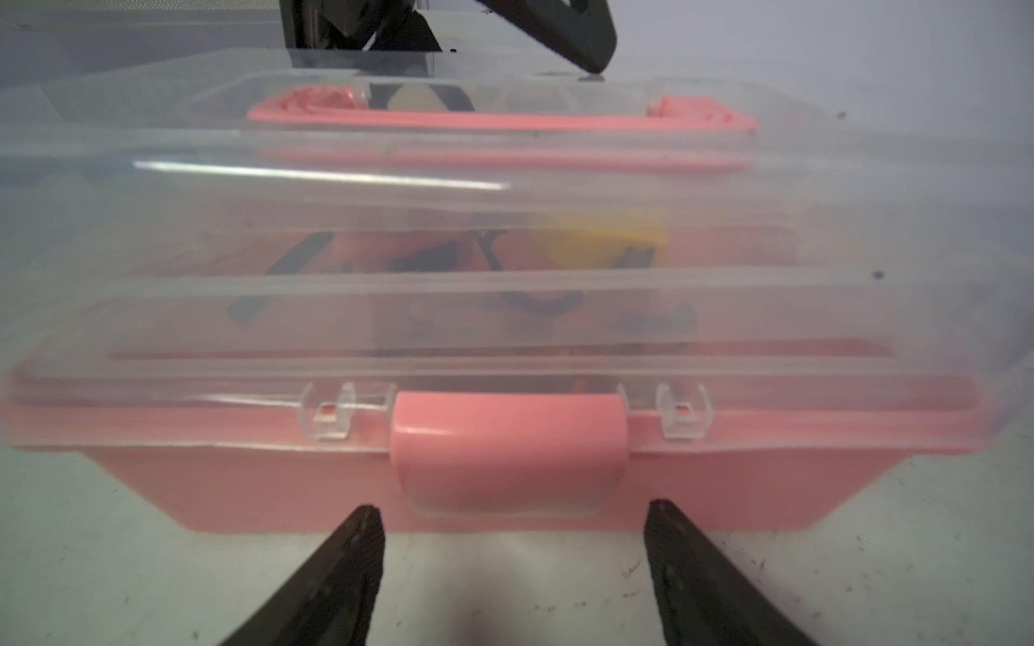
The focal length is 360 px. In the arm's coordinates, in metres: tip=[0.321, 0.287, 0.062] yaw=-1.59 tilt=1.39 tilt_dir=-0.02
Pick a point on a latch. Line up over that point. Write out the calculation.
Latch: pixel (507, 448)
Where the gripper would land: (514, 526)
Error right in the picture ≈ -0.003 m
Error up in the picture ≈ 0.002 m
Picture right, in the arm's axes = (cos(yaw), sin(yaw)) = (cos(-1.59), sin(-1.59)) = (-0.019, -1.000)
Picture up, in the arm's axes = (-sin(yaw), cos(yaw)) = (1.000, -0.019)
Move = error right × picture right + error up × picture up = -0.003 × (-0.019, -1.000) + 0.002 × (1.000, -0.019) = (0.002, 0.003) m
New position = tip + move = (0.321, 0.287) + (0.002, 0.003) = (0.323, 0.290) m
Distance to move = √(0.002² + 0.003²) = 0.004 m
Lined up before moving (within 0.02 m)? 0.004 < 0.02, so yes
